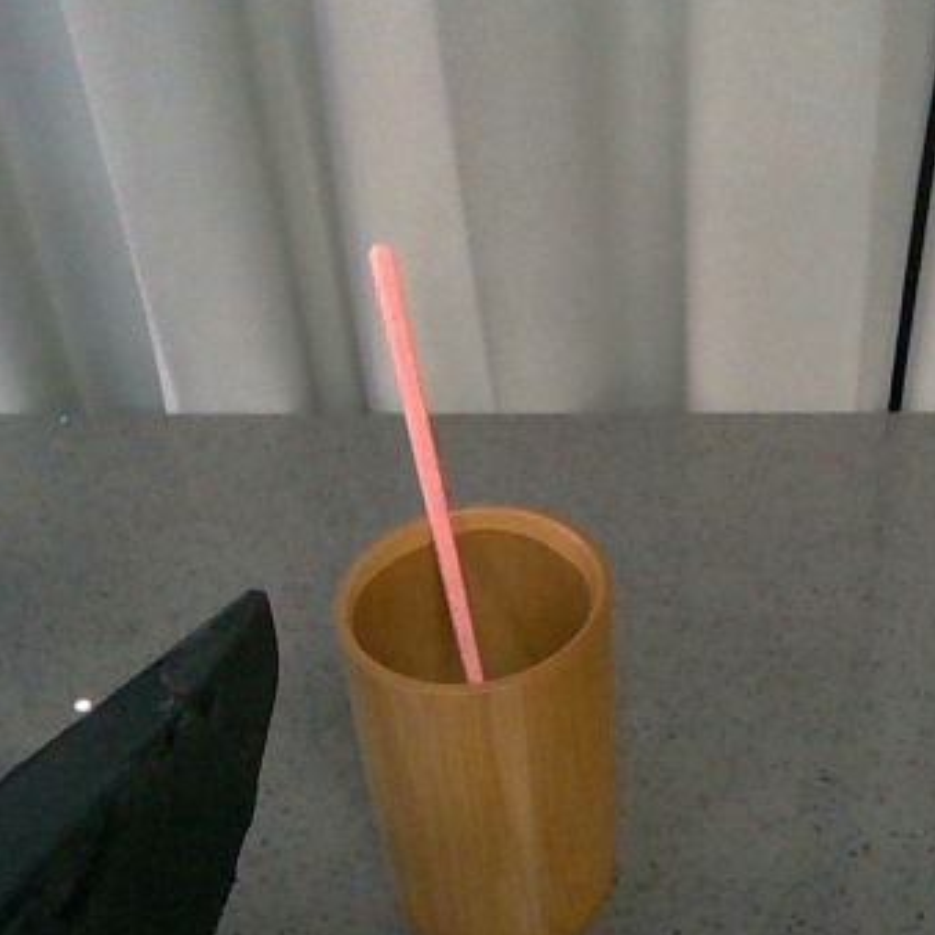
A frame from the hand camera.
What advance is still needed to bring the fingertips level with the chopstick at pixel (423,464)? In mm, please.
About 205 mm along the axis.

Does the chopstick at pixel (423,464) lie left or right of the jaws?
Left, as far as I can tell.

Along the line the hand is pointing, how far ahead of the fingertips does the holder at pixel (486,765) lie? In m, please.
Estimated 0.131 m.

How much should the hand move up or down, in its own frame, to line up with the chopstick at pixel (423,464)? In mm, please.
Move the gripper 124 mm down.

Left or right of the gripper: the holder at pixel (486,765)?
Easy: left.

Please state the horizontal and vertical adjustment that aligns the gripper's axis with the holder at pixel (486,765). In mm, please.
It's 44 mm left and 172 mm down.

